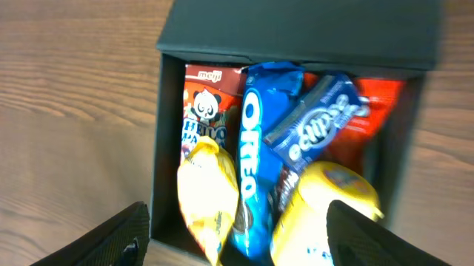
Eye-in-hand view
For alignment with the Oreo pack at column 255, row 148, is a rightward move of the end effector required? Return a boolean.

True

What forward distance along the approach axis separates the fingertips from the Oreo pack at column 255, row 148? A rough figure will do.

Roughly 10 cm

